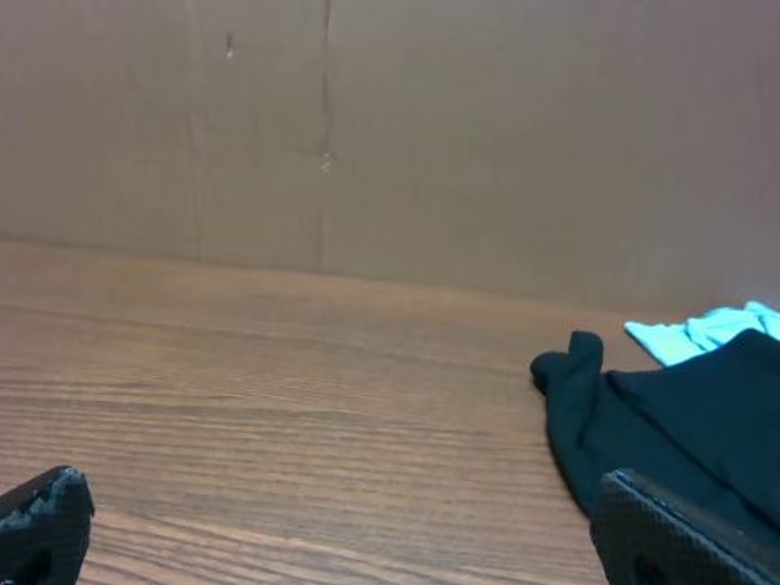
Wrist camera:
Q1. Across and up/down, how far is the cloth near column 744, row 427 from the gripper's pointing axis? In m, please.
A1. Right by 0.297m and down by 0.181m.

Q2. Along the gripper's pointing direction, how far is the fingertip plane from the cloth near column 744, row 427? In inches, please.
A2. 10.0in.

